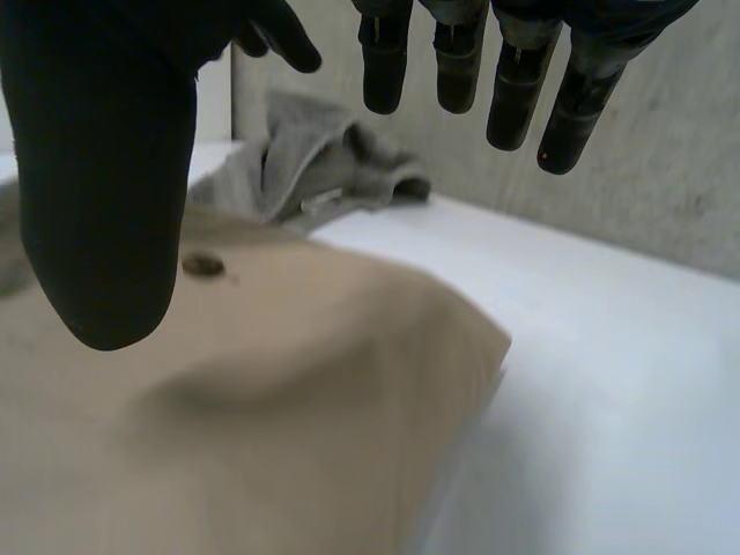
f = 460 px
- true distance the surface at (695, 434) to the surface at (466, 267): 226 mm.
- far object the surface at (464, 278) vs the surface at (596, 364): The surface at (464, 278).
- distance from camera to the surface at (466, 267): 439 mm.
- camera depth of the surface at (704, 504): 213 mm.
